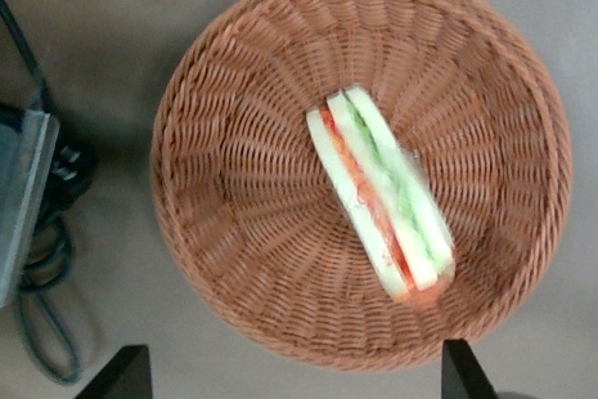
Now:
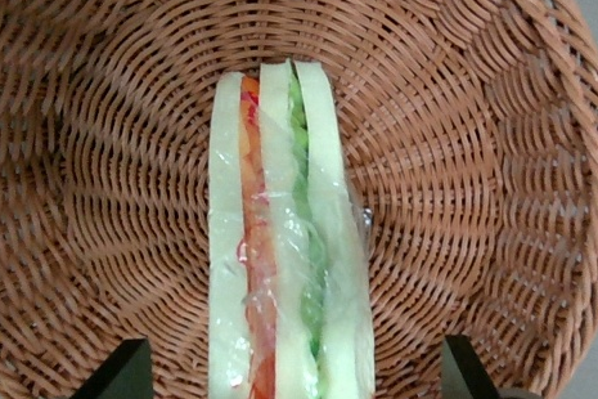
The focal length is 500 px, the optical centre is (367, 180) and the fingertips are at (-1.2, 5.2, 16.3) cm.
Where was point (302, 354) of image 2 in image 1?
[409, 230]
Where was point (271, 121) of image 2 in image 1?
[346, 129]
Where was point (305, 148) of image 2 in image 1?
[370, 136]
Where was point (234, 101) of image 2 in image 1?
[320, 126]
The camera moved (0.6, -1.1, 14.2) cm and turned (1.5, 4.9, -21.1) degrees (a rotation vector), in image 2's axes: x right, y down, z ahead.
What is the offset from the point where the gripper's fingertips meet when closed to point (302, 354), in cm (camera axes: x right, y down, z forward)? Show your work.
Same point in image 1: (409, 230)
Lens distortion: small
With the camera's turn undone = (409, 230) rotated by (-1.5, -4.9, 21.1) degrees = (344, 247)
Parallax in y = 247 - 354 = -107 px
Pixels from centre = 247 - 180 = 67 px
Depth = (focal length * move down - pixels from centre * move ahead) / parallax = (500 * (-1.1) - 67 * 14.2) / (-107) = (-550 - 951.4) / (-107) = -1501.4 / (-107) = 14.0 cm
Right of the camera = (x - centre x) * depth / focal length = (302 - 367) * 14.0 / 500 = -1.8 cm
Down from the camera = (y - centre y) * depth / focal length = (354 - 180) * 14.0 / 500 = 4.9 cm
From the fingertips = (right, down, depth) - fingertips = (-1.8, 4.9, 14.0) - (-1.2, 5.2, 16.3) = (-0.6, -0.3, -2.3) cm
If I closed now, would that point be between the fingertips? yes
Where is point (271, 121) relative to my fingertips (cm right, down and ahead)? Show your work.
Same point in image 1: (346, 129)
Lens distortion: small
With the camera's turn undone = (346, 129) rotated by (-1.5, -4.9, 21.1) degrees = (321, 130)
Parallax in x = 321 - 271 = 50 px
Pixels from centre = 321 - 367 = -46 px
Depth = (focal length * move right - pixels from centre * move ahead) / parallax = (500 * 0.6 - (-46) * 14.2) / 50 = (300 - (-653.2)) / 50 = 953.2 / 50 = 19.1 cm
Right of the camera = (x - centre x) * depth / focal length = (271 - 367) * 19.1 / 500 = -3.7 cm
Down from the camera = (y - centre y) * depth / focal length = (121 - 180) * 19.1 / 500 = -2.3 cm
From the fingertips = (right, down, depth) - fingertips = (-3.7, -2.3, 19.1) - (-1.2, 5.2, 16.3) = (-2.5, -7.5, 2.8) cm
If I closed now, would that point be between the fingertips? no
